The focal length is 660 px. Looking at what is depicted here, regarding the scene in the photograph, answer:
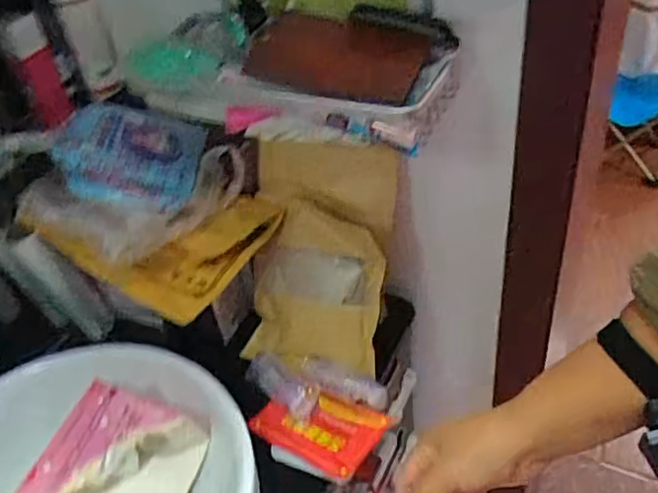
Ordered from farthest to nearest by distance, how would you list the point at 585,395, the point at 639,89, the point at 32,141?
1. the point at 639,89
2. the point at 32,141
3. the point at 585,395

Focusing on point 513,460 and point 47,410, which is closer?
point 513,460

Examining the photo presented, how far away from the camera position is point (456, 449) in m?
0.491

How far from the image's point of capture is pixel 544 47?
0.643 meters

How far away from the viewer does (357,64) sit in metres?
0.642

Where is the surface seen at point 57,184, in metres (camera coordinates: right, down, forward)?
(-0.311, -0.071, 0.753)

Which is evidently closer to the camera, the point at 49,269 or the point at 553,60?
the point at 553,60

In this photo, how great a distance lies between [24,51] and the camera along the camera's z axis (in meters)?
0.797

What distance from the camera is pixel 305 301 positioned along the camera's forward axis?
0.829 m

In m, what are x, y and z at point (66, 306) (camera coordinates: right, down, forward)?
(-0.356, 0.081, 0.891)

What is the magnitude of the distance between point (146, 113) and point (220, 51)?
0.171 m

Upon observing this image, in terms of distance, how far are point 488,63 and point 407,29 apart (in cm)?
15.6

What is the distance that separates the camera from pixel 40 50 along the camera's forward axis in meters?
0.808

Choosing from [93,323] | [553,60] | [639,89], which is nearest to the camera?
[553,60]

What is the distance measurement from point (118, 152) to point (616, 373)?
1.928ft

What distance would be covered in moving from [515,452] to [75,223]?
52.8cm

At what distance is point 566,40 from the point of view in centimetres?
64.4

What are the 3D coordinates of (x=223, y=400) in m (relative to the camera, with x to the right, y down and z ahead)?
(-0.121, 0.176, 0.749)

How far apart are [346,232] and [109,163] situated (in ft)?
0.960

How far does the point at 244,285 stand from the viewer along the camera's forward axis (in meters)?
0.888

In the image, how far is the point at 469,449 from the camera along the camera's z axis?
486 mm

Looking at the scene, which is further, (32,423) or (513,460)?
(32,423)

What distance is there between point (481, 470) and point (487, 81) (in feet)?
1.468
